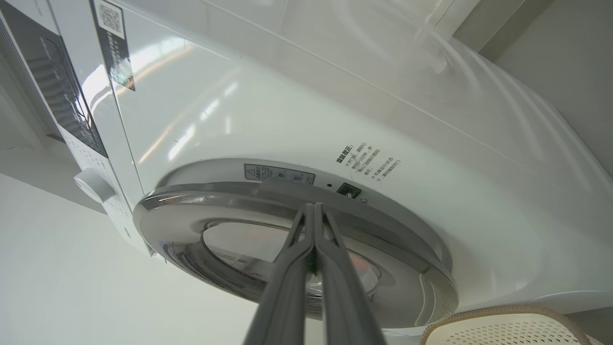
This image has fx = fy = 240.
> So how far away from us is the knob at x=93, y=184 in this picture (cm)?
32.9
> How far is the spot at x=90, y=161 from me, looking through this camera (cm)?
30.5
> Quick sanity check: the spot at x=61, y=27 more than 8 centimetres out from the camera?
yes
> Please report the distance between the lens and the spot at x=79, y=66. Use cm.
19.0
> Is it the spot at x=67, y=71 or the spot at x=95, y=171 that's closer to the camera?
spot at x=67, y=71
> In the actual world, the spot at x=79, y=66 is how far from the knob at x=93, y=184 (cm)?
20.4
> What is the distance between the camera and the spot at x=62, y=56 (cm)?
19.2
